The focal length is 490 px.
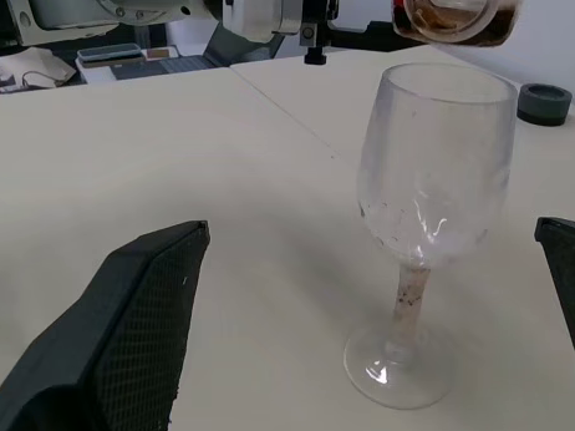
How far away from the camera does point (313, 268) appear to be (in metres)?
0.373

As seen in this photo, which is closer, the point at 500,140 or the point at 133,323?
the point at 133,323

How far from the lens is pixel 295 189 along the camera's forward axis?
46.6cm

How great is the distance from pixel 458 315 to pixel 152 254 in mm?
291

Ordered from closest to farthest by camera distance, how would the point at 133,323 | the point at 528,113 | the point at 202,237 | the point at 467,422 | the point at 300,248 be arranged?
the point at 133,323 < the point at 202,237 < the point at 467,422 < the point at 300,248 < the point at 528,113

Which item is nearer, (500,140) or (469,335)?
(500,140)

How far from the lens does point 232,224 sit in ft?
1.376

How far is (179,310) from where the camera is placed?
8.7 centimetres

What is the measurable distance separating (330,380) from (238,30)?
202 millimetres

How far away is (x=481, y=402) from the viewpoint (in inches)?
10.81

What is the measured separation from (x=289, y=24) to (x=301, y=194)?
22.4 centimetres

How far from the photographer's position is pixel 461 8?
7.87 inches

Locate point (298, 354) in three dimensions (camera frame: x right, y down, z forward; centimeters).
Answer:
(0.7, 8.5, 30.7)

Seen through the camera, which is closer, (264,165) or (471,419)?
(471,419)

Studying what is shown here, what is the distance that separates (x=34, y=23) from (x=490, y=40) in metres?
0.243

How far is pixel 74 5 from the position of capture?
0.903 feet

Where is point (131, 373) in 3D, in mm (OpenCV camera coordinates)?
(-21, 21, 68)

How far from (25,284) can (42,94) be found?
411 mm

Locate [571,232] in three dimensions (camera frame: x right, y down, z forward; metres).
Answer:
(0.053, 0.003, 0.088)

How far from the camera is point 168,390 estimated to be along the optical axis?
81 mm

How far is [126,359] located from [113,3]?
0.261 m

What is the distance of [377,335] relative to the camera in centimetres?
31.6

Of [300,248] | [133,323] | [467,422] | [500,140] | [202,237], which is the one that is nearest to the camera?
[133,323]
